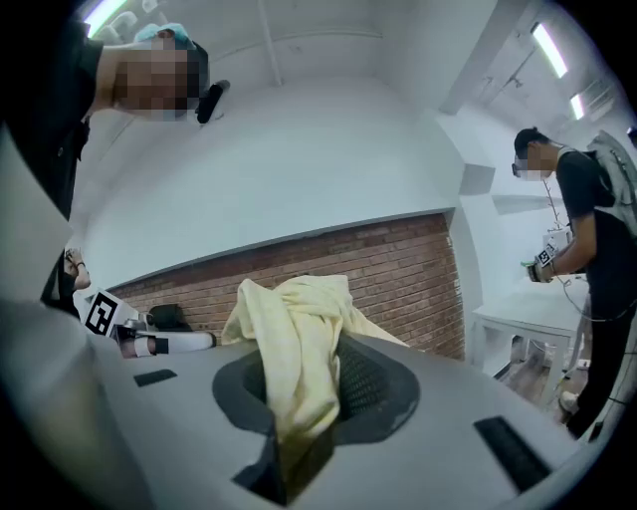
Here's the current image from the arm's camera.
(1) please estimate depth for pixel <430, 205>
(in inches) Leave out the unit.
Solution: 30.1
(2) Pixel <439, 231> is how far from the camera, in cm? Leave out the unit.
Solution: 87.7
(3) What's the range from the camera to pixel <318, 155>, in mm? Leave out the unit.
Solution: 832
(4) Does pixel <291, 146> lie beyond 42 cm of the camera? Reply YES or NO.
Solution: YES
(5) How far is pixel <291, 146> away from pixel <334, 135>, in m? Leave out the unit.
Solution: 0.301
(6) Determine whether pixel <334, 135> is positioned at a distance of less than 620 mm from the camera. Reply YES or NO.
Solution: NO
